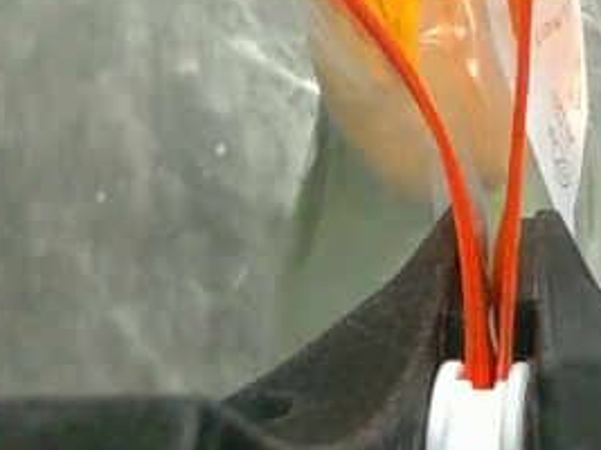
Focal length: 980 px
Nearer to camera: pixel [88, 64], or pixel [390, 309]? Pixel [390, 309].
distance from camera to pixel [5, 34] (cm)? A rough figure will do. 35 centimeters.
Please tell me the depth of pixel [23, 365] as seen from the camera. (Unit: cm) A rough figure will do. 31 centimeters.
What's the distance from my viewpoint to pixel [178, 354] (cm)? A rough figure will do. 33 centimeters.
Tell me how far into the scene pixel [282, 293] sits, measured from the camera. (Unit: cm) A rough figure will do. 33 centimeters.
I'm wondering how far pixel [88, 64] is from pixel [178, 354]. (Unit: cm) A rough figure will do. 11 centimeters.
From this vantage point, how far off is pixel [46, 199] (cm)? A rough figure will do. 33 centimeters.
